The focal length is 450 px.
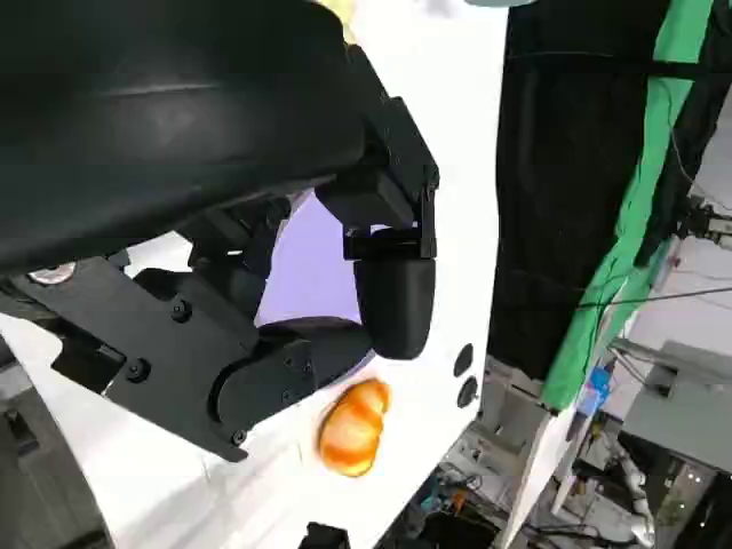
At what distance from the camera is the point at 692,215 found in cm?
127.0

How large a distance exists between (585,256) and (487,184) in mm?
402

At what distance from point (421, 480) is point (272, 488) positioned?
0.351 metres

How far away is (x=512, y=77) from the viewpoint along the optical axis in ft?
2.685

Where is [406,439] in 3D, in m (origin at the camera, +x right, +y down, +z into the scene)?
(0.046, 0.221, 0.606)

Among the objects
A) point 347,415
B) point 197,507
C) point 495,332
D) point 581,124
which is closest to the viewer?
point 197,507

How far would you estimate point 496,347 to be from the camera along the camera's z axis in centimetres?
102.4

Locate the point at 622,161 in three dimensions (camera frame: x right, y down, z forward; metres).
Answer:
(0.449, -0.206, 0.800)

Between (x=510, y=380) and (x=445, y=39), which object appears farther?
(x=510, y=380)

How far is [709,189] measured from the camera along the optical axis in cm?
147.2

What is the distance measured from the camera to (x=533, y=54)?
0.764 meters

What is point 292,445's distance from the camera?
1.358 ft

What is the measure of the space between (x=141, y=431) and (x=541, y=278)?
80.9 centimetres

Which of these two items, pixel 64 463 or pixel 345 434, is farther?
pixel 64 463

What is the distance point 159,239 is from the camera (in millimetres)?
258

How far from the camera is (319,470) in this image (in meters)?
0.462

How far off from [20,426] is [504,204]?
1008 mm

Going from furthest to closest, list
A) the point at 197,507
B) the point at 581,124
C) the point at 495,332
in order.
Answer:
the point at 495,332 > the point at 581,124 > the point at 197,507

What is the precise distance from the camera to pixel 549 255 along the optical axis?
896mm

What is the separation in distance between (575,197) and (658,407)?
0.778m

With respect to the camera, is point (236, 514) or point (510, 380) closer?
point (236, 514)

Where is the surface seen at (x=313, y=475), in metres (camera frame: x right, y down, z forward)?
(-0.059, 0.203, 0.457)

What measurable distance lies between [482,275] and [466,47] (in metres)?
0.309
